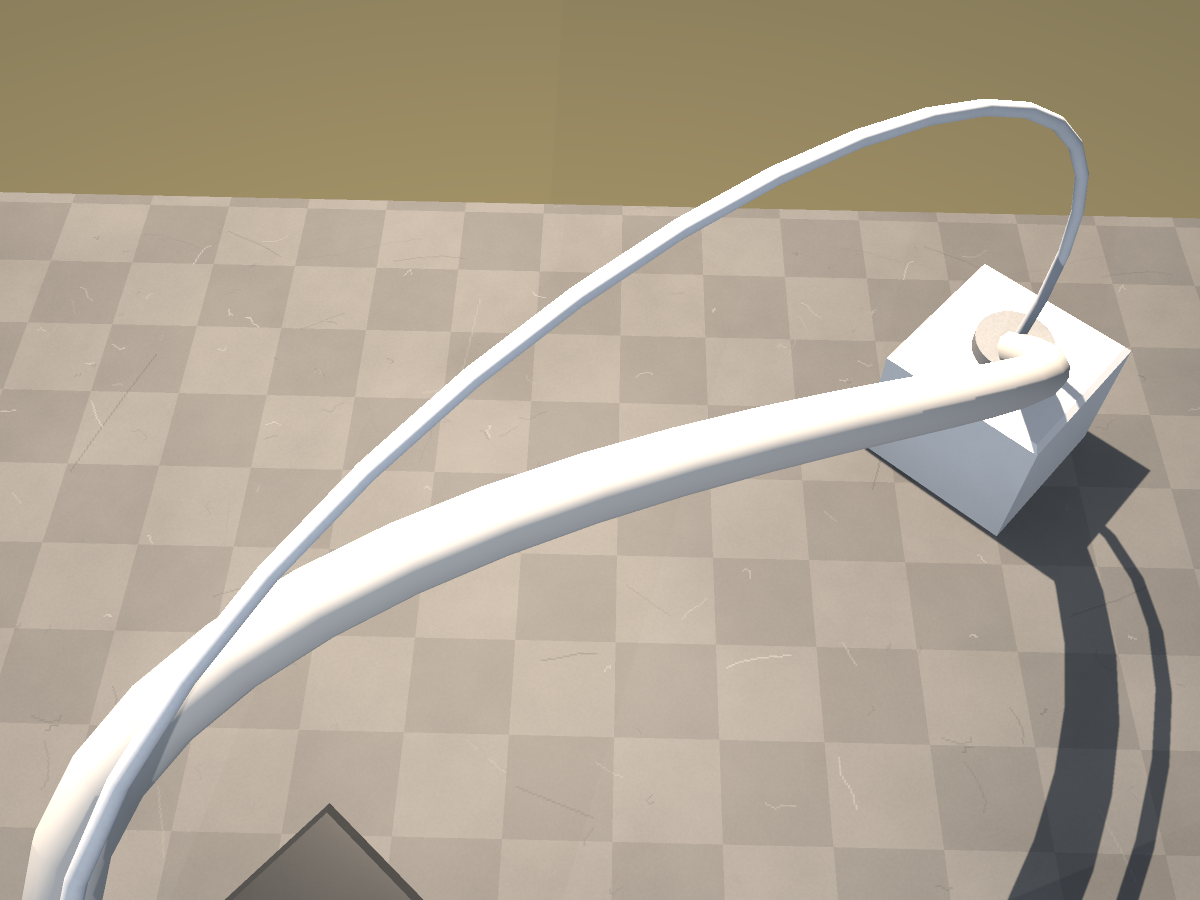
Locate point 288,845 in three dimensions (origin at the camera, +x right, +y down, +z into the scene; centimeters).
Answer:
(-6.6, 8.4, 26.9)

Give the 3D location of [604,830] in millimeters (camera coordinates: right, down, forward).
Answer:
(1, 113, 378)

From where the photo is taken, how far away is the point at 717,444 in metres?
0.234

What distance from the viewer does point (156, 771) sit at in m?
0.203

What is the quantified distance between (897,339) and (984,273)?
5.7 cm

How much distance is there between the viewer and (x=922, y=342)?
421mm

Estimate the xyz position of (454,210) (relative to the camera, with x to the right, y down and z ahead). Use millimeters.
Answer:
(-60, -100, 528)

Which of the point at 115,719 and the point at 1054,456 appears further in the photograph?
the point at 1054,456

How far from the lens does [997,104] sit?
25.6cm

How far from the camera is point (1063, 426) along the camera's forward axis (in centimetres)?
40.4

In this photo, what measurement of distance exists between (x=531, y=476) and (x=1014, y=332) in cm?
24.8

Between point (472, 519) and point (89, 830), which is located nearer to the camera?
point (89, 830)

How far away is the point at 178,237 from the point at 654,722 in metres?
0.282

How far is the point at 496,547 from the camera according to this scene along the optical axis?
214 millimetres

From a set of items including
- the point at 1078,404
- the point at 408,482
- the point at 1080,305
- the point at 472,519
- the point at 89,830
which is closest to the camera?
the point at 89,830

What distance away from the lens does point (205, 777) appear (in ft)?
1.268

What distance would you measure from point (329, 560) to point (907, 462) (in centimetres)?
28.4

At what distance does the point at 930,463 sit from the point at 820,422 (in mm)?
203

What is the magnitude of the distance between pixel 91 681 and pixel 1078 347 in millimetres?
338

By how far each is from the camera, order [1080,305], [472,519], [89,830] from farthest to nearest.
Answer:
[1080,305]
[472,519]
[89,830]

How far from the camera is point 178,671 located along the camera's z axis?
0.181 meters

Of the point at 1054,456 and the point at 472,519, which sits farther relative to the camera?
the point at 1054,456

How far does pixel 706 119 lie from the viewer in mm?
1869
